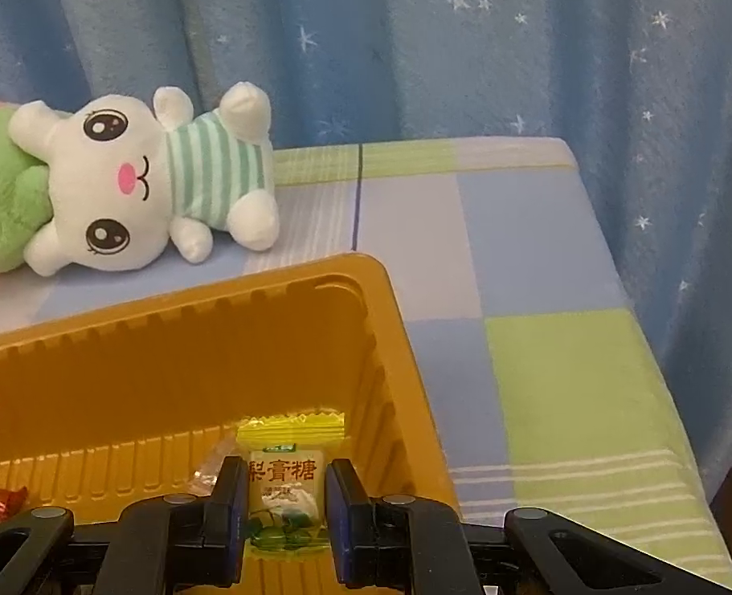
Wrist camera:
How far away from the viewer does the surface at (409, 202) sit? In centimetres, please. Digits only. 43.3
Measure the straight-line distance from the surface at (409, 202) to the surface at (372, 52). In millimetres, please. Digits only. 222
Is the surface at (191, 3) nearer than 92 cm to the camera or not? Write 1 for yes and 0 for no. 1
